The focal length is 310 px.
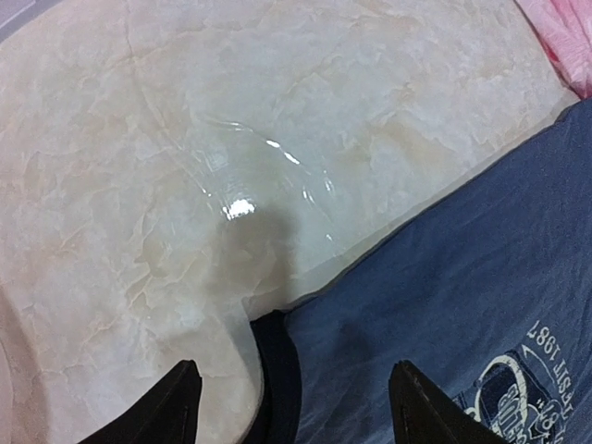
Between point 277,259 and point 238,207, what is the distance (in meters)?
0.034

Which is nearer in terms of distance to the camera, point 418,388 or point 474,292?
point 418,388

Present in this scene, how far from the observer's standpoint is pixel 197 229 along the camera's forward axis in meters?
0.161

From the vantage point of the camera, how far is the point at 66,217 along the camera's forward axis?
0.491ft

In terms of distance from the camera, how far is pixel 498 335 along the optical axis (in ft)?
0.593

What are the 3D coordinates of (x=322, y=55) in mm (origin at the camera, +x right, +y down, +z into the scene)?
(18, -98, 174)

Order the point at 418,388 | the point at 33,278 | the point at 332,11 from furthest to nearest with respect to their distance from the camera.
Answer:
the point at 332,11 > the point at 33,278 > the point at 418,388

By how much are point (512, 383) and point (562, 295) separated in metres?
0.086

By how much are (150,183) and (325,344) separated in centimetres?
13.0

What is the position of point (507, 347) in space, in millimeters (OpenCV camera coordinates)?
(159, 97, 183)

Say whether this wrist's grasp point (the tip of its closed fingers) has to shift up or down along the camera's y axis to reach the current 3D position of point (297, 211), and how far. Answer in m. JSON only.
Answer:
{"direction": "up", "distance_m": 0.056}

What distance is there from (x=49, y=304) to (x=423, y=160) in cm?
24.6

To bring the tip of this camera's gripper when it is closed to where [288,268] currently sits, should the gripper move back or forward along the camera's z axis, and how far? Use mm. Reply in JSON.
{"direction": "forward", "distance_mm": 74}

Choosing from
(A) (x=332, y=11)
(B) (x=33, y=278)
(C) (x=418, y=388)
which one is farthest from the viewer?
(A) (x=332, y=11)

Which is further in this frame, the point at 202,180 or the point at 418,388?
the point at 202,180

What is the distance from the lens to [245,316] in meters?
0.162

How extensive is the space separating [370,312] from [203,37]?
189mm

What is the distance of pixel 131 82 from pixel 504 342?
30.4 centimetres

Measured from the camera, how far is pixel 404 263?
0.564 ft

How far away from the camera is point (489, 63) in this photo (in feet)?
0.637

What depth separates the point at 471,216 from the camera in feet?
0.591

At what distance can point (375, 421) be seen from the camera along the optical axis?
6.56 inches

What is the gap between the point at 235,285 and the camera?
0.533ft

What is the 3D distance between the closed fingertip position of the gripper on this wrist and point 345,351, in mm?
81

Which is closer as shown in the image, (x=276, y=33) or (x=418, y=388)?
(x=418, y=388)

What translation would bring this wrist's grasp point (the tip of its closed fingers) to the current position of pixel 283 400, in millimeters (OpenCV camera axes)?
(-6, 51, 64)

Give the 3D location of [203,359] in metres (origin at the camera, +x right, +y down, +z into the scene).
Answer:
(-0.050, 0.079, 0.158)
